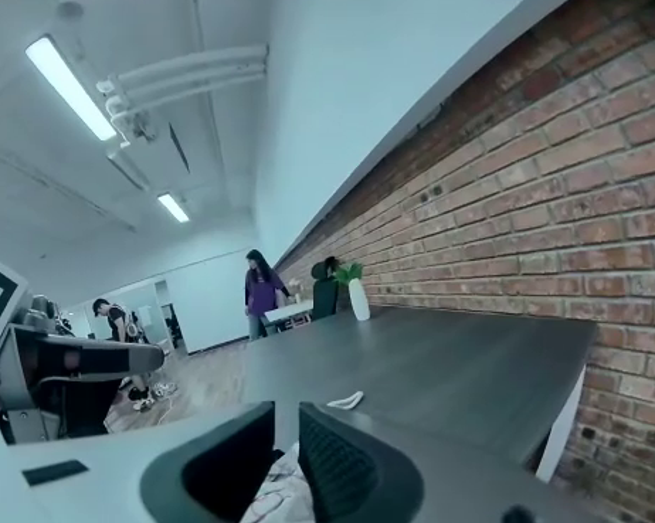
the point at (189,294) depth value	427 centimeters
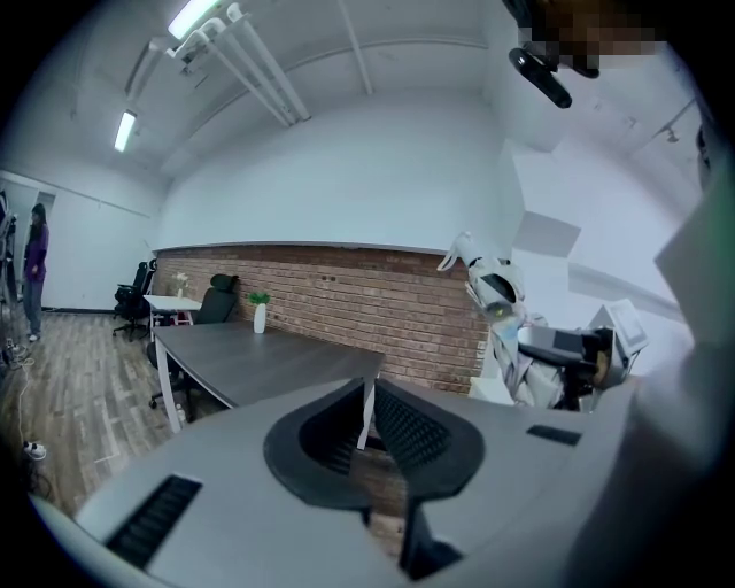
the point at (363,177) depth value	106 centimeters
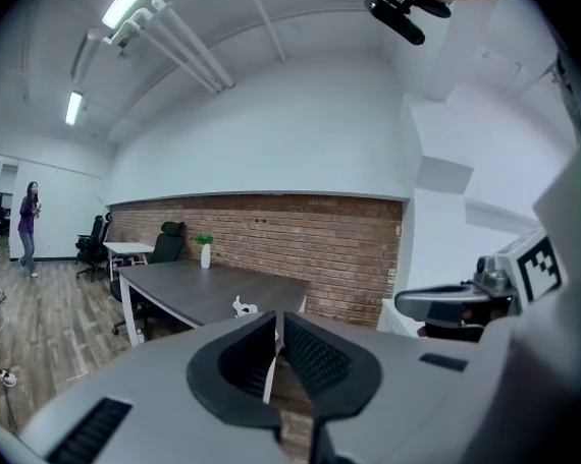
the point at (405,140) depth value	91 centimeters
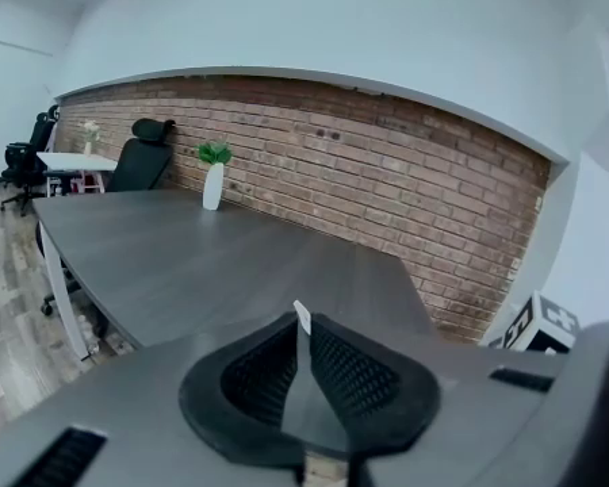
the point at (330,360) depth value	9 centimeters
